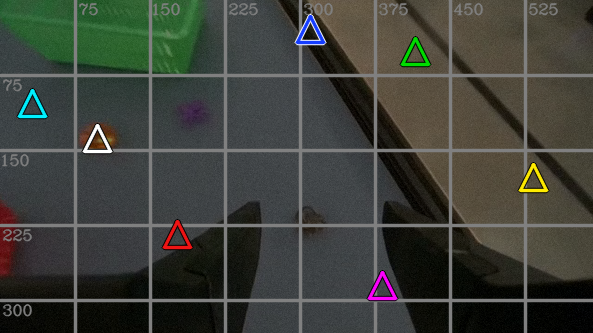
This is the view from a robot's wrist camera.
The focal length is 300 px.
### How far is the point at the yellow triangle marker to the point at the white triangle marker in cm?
roughly 156.5 centimeters

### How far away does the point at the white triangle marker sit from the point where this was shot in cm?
roughly 24.2 centimeters

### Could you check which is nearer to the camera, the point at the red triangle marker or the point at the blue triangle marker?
the point at the red triangle marker

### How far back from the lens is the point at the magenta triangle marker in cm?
roughly 21.8 centimeters

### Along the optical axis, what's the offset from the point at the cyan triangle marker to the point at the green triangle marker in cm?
roughly 130.0 centimeters

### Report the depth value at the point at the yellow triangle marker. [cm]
roughly 127.0 centimeters

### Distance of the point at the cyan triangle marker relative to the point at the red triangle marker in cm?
roughly 18.2 centimeters

